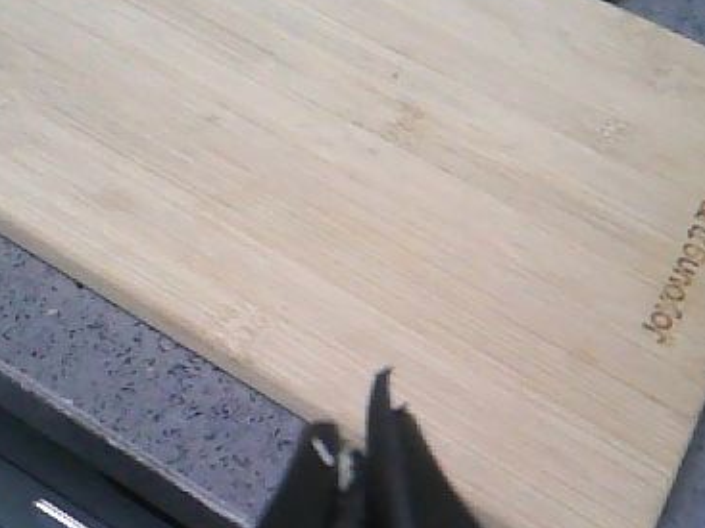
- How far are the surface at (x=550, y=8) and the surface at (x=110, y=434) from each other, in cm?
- Straight line: 25.9 cm.
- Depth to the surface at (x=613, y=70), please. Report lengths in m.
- Close to 0.400 m.
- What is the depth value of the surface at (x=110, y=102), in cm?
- About 36.1 cm from the camera.
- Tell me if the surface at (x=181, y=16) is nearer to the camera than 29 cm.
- no
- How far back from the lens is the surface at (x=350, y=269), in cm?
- About 33.2 cm from the camera.
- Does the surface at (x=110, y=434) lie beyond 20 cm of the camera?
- yes
